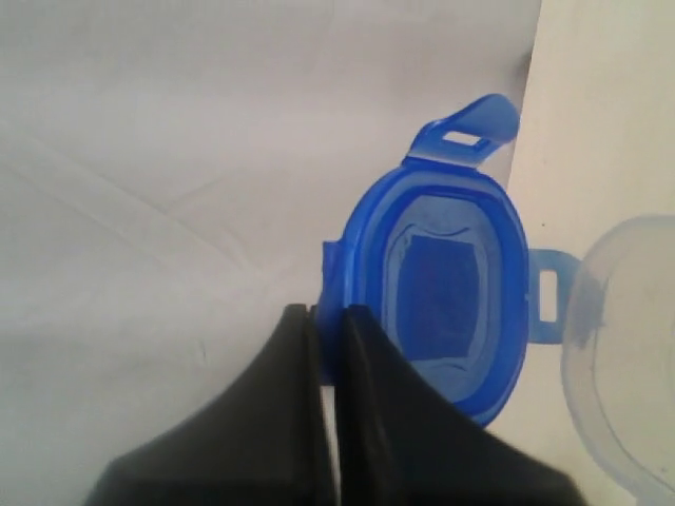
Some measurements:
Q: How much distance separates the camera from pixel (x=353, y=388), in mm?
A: Somewhere near 82 millimeters.
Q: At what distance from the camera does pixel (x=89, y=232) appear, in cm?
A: Its depth is about 40.9 centimeters.
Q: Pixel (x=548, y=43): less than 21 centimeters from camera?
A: nope
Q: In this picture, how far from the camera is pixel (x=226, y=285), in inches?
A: 17.3 inches or so.
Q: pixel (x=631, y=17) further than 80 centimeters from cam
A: nope
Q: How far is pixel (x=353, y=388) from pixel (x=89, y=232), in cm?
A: It comes to 38.2 centimeters.
